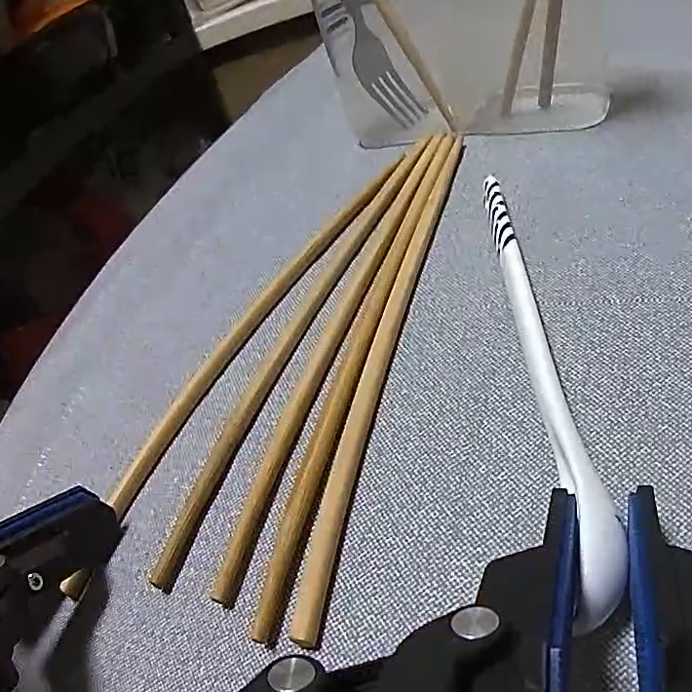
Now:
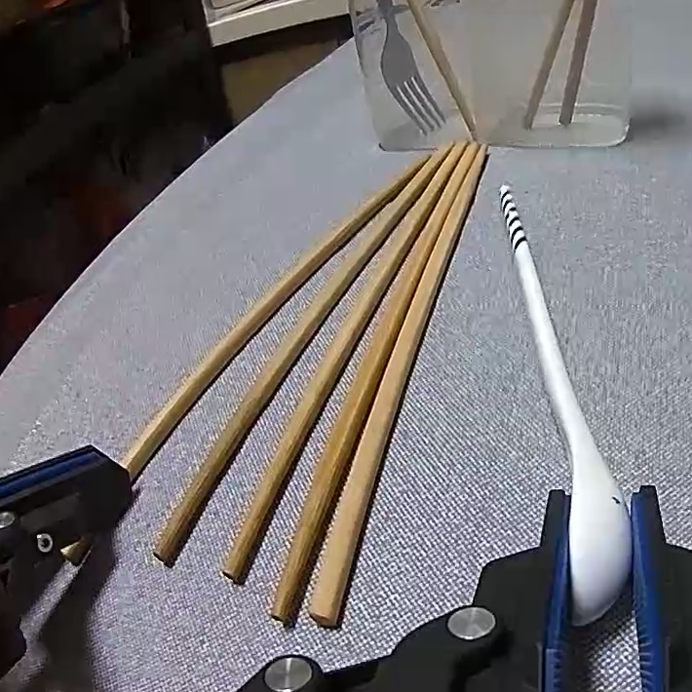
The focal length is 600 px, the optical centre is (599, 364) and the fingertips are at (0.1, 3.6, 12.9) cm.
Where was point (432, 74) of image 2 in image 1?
[404, 67]
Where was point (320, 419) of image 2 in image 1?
[299, 439]
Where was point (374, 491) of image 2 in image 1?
[347, 516]
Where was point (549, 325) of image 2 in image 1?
[537, 322]
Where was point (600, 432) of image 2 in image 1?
[583, 434]
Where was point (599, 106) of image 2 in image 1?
[578, 86]
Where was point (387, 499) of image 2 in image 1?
[362, 520]
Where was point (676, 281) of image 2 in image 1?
[654, 270]
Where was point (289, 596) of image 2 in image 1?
[268, 623]
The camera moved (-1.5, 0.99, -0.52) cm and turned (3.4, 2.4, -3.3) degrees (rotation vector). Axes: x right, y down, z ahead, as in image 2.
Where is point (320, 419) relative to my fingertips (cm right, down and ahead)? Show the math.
Same point in image 1: (299, 439)
Lens distortion: too large to triangulate
Depth ~ 15.9 cm
Right of the camera ~ -8.0 cm
Down from the camera ~ 1.6 cm
Offset = (right, down, depth) - fingertips = (-8.0, 1.6, 15.9) - (0.1, 3.6, 12.9) = (-8.1, -2.0, 3.0) cm
Between the fingers? no
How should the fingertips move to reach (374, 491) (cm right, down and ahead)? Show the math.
Same point in image 1: (347, 516)
Lens distortion: too large to triangulate
Depth ~ 14.1 cm
Right of the camera ~ -5.7 cm
Down from the camera ~ 3.2 cm
Offset = (right, down, depth) - fingertips = (-5.7, 3.2, 14.1) - (0.1, 3.6, 12.9) = (-5.8, -0.4, 1.2) cm
Between the fingers? no
